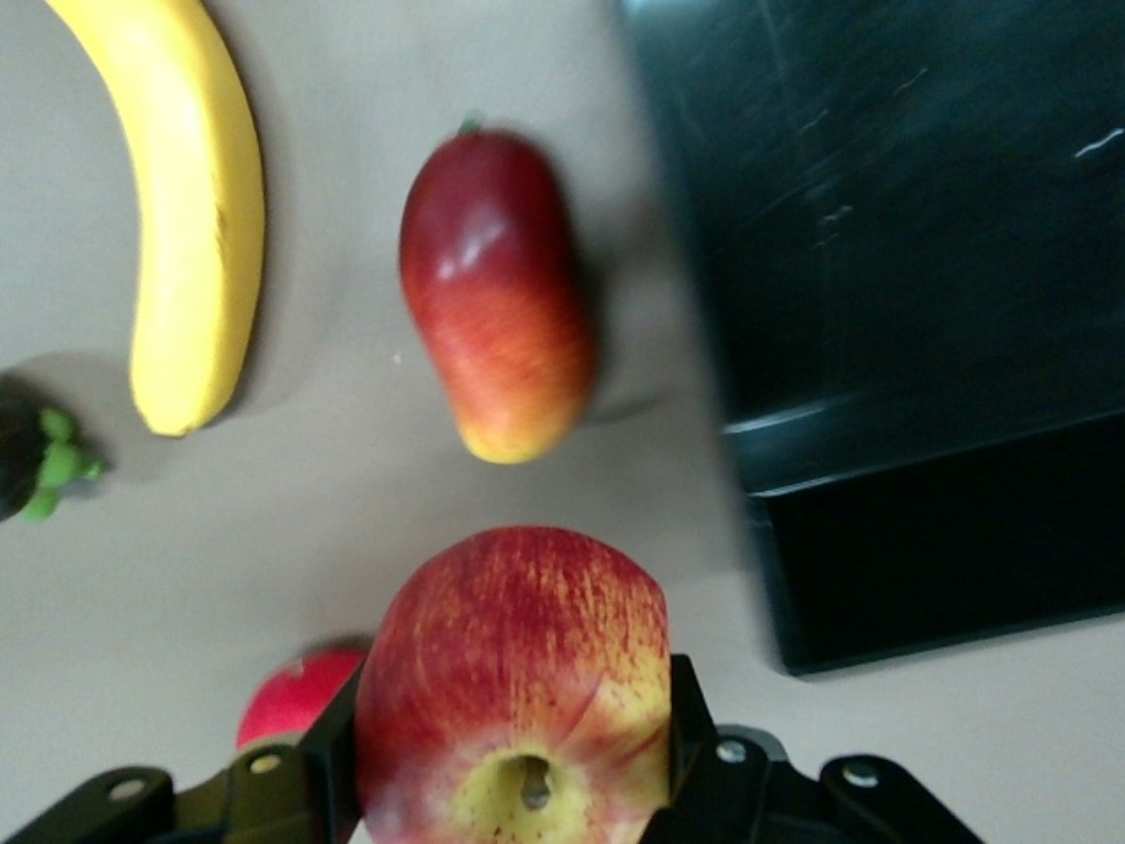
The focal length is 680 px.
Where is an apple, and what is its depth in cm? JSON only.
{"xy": [514, 698], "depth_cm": 12.0}
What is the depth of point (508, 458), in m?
0.260
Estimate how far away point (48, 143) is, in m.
0.258
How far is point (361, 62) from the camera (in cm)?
24.3
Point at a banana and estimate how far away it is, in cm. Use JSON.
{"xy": [159, 51], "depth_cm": 21.4}
